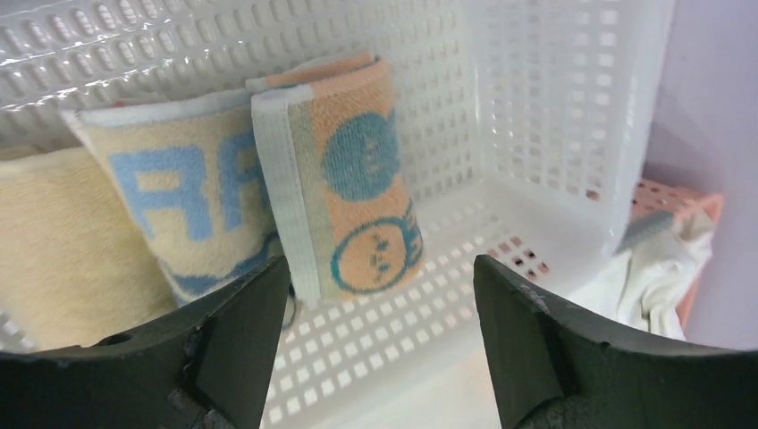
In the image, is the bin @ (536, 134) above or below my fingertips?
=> Above
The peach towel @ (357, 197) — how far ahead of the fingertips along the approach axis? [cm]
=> About 4.6 cm
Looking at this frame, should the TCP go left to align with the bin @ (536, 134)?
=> No
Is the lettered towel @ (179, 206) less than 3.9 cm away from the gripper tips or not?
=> No
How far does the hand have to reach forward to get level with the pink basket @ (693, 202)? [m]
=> About 0.135 m
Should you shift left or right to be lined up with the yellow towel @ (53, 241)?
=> Left
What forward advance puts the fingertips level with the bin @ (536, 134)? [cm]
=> About 12.7 cm
